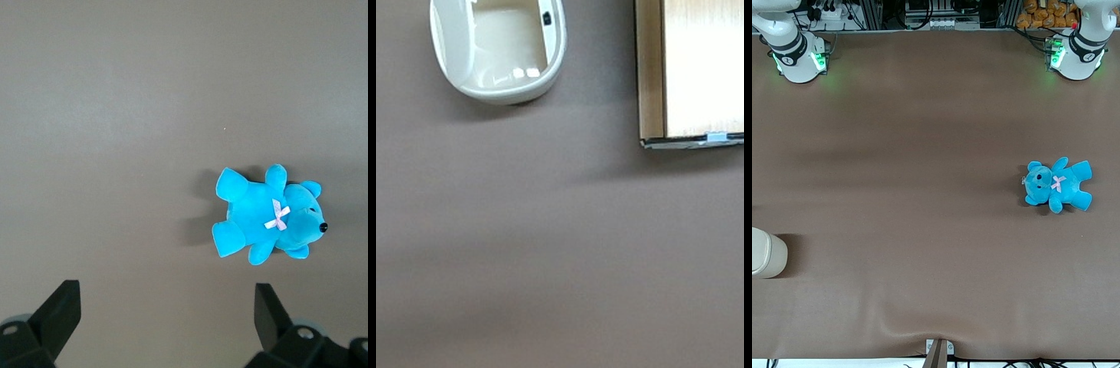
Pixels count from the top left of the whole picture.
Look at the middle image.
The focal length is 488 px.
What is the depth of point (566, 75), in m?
0.611
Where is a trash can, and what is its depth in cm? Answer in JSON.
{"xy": [500, 28], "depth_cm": 58.2}
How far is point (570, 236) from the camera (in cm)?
65.0
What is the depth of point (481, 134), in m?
0.626
